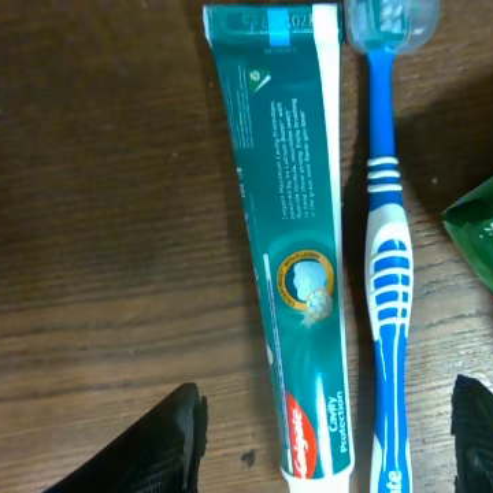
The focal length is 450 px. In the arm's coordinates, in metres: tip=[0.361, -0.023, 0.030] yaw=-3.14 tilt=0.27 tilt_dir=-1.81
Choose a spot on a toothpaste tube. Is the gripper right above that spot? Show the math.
Toothpaste tube: pixel (274, 43)
Spot straight below the gripper: (305, 363)
Error right in the image: about -0.008 m
Error up in the image: about 0.081 m
Image right, in the arm's axes = (cos(yaw), sin(yaw)) = (cos(-3.14), sin(-3.14)) = (-1.000, -0.002)
Image up, in the arm's axes = (-sin(yaw), cos(yaw)) = (0.002, -1.000)
Move = error right * image right + error up * image up = -0.008 * (-1.000, -0.002) + 0.081 * (0.002, -1.000) = (0.008, -0.081) m
Goal = tip + move = (0.361, -0.023) + (0.008, -0.081) = (0.369, -0.104) m
Length of the move = sqrt(0.008^2 + (-0.081)^2) = 0.081 m
Lined up (within 0.02 m)? 0.081 >= 0.02, so no
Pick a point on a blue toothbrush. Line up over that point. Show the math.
Blue toothbrush: pixel (392, 25)
Spot straight below the gripper: (305, 363)
Error right in the image: about 0.021 m
Error up in the image: about 0.086 m
Image right, in the arm's axes = (cos(yaw), sin(yaw)) = (cos(-3.14), sin(-3.14)) = (-1.000, -0.002)
Image up, in the arm's axes = (-sin(yaw), cos(yaw)) = (0.002, -1.000)
Move = error right * image right + error up * image up = 0.021 * (-1.000, -0.002) + 0.086 * (0.002, -1.000) = (-0.021, -0.086) m
Goal = tip + move = (0.361, -0.023) + (-0.021, -0.086) = (0.340, -0.109) m
Length of the move = sqrt((-0.021)^2 + (-0.086)^2) = 0.089 m
Lined up already (within 0.02 m)? 0.089 >= 0.02, so no
